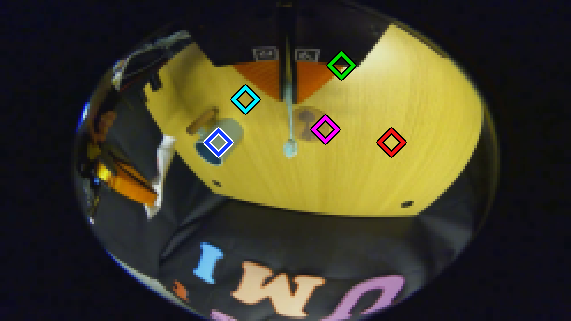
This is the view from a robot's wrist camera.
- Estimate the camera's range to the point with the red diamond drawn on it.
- Around 226 mm
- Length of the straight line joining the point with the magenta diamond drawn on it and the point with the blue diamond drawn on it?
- Around 210 mm
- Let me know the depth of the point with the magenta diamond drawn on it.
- Around 258 mm
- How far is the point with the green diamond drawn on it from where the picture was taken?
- Around 68 mm
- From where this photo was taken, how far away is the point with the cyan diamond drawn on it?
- Around 255 mm
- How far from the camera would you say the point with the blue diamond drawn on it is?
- Around 257 mm
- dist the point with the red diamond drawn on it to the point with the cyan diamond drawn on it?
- Around 309 mm
